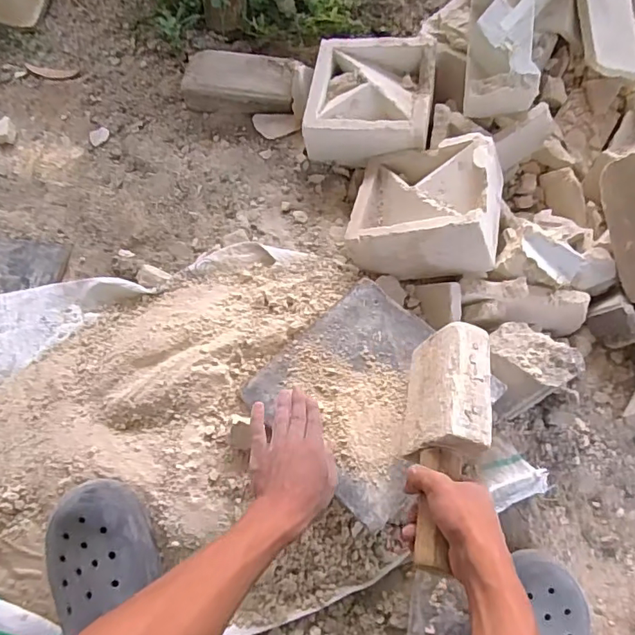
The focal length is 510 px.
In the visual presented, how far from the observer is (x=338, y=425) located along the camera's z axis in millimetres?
624

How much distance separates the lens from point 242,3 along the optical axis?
0.960m

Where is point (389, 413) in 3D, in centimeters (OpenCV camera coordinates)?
(9.0, 11.9, 63.0)

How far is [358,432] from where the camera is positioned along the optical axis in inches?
24.43

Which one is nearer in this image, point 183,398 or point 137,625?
point 137,625

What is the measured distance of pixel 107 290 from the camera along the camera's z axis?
782mm

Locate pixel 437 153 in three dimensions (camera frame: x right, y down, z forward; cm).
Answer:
(18.5, -25.3, 78.2)

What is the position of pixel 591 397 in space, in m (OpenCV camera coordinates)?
(0.392, 0.114, 0.726)

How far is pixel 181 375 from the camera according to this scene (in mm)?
655

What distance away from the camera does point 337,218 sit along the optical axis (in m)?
0.828

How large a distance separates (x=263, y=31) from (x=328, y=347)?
697 millimetres

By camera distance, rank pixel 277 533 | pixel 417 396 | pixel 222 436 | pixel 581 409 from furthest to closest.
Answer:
pixel 581 409, pixel 222 436, pixel 417 396, pixel 277 533

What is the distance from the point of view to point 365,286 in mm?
720

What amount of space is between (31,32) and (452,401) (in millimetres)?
1151

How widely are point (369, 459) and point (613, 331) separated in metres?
0.397

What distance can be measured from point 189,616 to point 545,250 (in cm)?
59.5

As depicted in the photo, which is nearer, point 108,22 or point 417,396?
point 417,396

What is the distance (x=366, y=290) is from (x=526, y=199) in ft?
1.162

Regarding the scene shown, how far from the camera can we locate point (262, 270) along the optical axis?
76.5 cm

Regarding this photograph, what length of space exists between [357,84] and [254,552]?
729mm

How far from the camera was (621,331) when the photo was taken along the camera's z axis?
0.705 metres

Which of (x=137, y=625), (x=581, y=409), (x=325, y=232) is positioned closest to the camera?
(x=137, y=625)

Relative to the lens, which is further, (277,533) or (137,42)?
(137,42)
